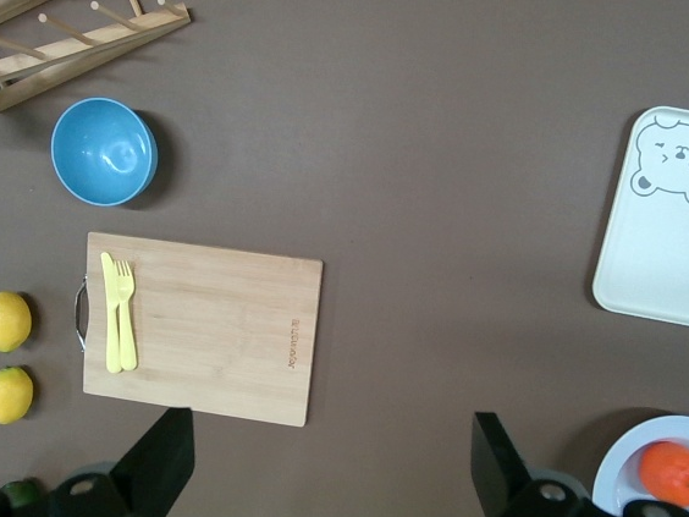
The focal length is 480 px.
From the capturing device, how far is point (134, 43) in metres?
0.629

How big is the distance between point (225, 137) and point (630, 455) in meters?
0.697

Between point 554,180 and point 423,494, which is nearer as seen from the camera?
point 554,180

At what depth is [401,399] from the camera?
2.173 ft

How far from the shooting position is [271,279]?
648mm

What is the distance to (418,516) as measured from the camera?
2.240 feet

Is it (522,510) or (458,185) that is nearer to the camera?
(522,510)

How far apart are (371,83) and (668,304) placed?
487mm

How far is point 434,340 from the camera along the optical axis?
0.647 m

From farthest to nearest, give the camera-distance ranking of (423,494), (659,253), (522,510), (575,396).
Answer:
(423,494) → (575,396) → (659,253) → (522,510)

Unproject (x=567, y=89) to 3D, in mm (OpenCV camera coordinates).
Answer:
(284, -215, 588)

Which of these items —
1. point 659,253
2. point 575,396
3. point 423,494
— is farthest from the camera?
point 423,494

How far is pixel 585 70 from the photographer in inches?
22.95

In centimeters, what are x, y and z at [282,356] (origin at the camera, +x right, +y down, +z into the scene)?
(-8.5, 13.6, 66.1)

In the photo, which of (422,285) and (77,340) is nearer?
(422,285)

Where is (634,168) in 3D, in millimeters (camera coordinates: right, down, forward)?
(372, -116, 588)

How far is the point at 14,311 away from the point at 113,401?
7.29 inches

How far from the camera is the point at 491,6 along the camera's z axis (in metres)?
0.586

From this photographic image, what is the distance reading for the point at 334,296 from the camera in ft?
2.146

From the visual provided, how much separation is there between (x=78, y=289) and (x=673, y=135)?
32.73 inches

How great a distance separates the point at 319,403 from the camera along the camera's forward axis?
2.218 feet

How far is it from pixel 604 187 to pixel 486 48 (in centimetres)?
23.4

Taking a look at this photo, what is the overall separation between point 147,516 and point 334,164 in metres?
0.546
